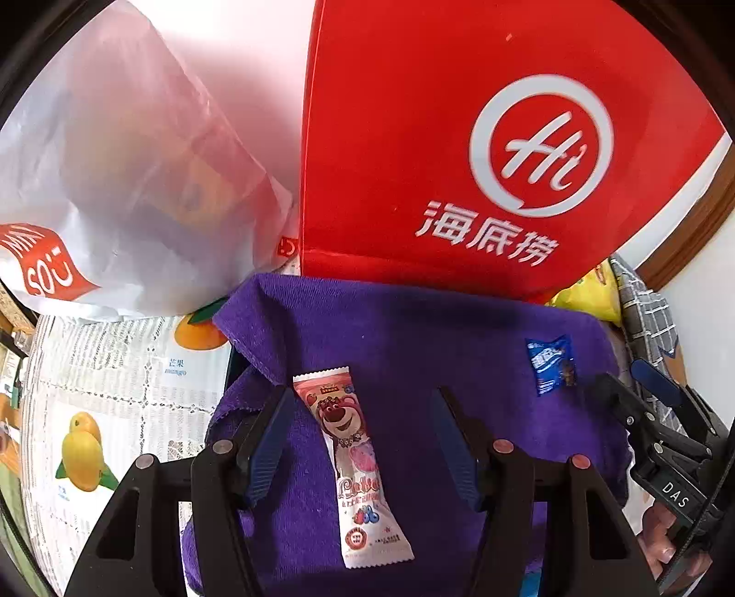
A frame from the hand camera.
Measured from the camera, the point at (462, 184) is 0.120m away.
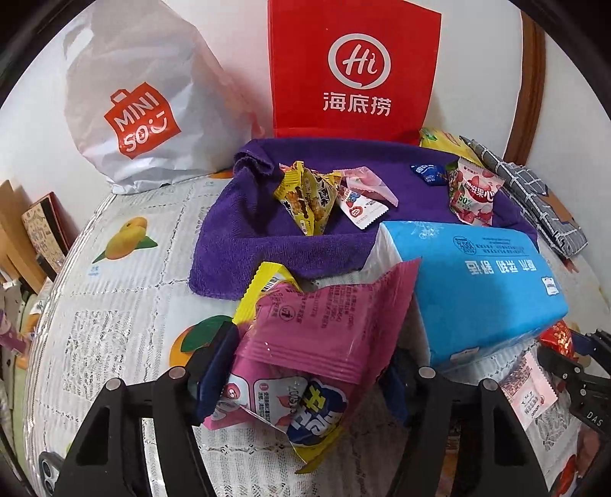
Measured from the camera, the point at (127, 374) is 0.113m away.
